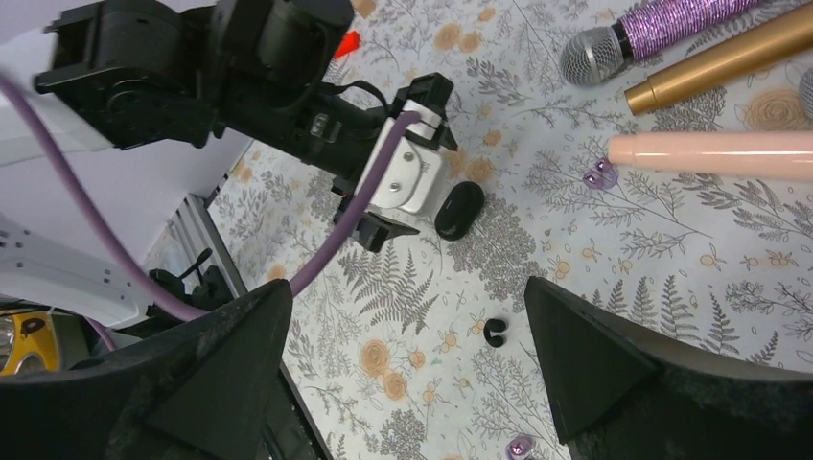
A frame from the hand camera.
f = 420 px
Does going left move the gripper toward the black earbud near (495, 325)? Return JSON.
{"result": false}
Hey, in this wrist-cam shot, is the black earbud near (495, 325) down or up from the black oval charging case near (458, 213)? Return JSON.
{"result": "down"}
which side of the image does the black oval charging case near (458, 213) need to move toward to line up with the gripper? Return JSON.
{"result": "left"}
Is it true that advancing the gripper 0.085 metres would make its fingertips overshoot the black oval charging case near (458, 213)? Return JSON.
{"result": false}
